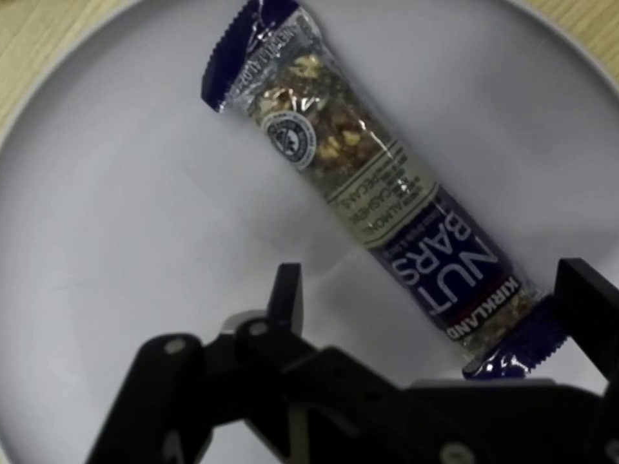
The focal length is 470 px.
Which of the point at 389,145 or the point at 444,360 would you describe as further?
the point at 444,360

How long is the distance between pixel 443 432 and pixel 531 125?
0.130m

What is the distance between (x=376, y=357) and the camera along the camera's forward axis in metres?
0.185

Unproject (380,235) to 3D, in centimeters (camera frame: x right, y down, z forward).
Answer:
(2.4, 0.1, 15.7)

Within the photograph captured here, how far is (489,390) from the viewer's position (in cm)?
9.0

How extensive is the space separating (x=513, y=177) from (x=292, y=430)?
12.2 centimetres

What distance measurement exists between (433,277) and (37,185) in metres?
0.147

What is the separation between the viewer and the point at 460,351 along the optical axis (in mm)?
182

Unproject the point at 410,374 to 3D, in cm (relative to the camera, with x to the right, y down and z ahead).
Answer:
(4.0, 5.7, 18.5)

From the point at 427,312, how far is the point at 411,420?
95 mm

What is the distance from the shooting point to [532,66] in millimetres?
159

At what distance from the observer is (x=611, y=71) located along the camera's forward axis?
16.5 cm

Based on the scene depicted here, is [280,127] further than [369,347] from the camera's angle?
No

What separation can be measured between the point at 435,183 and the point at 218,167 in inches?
3.14

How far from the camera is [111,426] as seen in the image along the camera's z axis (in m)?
0.085

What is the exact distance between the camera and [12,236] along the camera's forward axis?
182 millimetres

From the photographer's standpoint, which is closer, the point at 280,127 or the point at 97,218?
the point at 280,127

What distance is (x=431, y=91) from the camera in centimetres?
16.6

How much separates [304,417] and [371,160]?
0.088 m

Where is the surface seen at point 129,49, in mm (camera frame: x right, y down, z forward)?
(-62, -63, 167)

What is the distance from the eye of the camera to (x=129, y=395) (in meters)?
0.093
